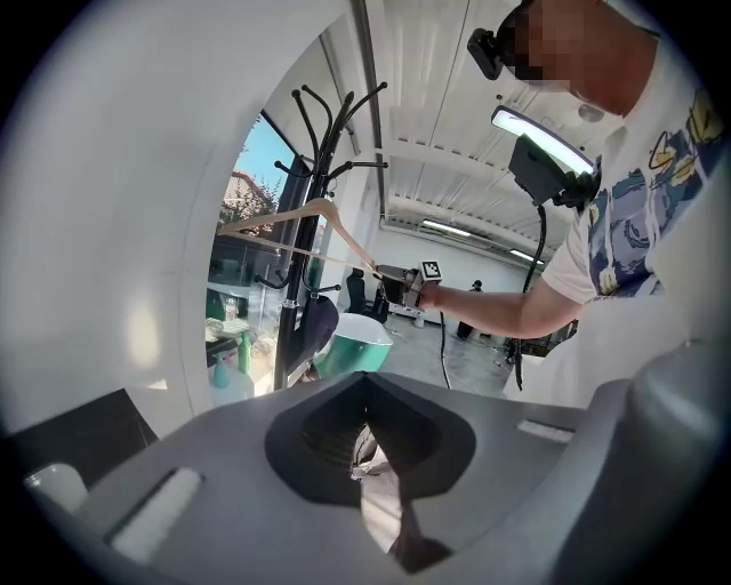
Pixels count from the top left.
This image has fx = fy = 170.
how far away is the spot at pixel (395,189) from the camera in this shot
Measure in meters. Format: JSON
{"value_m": 2.987}
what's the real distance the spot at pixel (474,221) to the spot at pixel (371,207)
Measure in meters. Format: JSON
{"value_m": 2.187}
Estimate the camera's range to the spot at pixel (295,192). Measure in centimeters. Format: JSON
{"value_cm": 109.7}
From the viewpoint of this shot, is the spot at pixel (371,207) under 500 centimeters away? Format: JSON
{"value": true}
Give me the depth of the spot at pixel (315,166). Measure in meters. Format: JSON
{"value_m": 0.417}
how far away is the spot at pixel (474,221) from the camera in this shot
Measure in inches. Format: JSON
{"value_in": 123.3}
